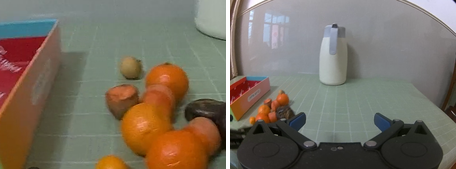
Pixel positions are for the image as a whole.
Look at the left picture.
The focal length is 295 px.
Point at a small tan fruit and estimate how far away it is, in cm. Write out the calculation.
Location: (130, 67)
Endpoints: (119, 68), (143, 68)
Size in pixels = 143 - 119 = 24 px
Actual size ≈ 2.8 cm
Depth = focal length · actual size / size in pixels = 295 · 2.8 / 24 = 34.4 cm
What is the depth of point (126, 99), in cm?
26.0
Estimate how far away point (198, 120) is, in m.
0.221
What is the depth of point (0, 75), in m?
0.350
